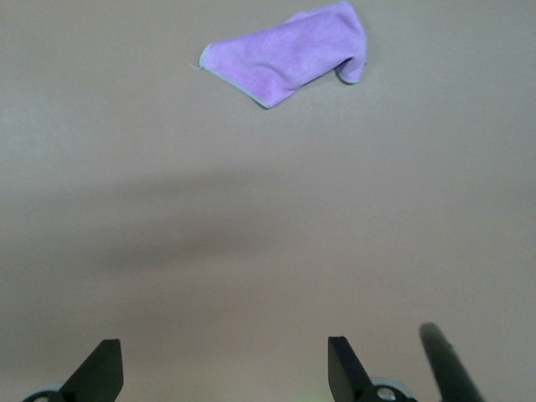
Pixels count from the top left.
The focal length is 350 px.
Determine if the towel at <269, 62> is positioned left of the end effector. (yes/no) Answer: no
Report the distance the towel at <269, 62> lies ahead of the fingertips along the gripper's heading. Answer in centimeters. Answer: 37.1 cm
